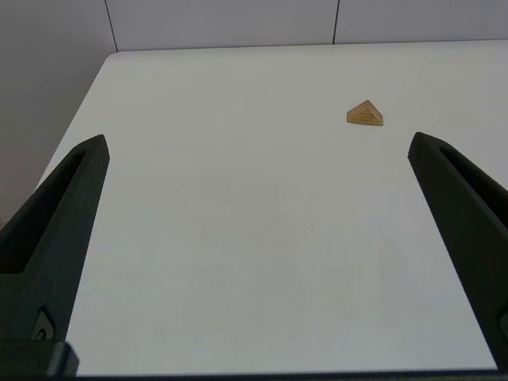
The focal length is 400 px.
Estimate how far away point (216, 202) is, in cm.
43.9
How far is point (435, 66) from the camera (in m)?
0.659
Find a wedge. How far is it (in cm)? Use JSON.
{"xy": [365, 113], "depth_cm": 53.8}
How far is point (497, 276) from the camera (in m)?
0.080
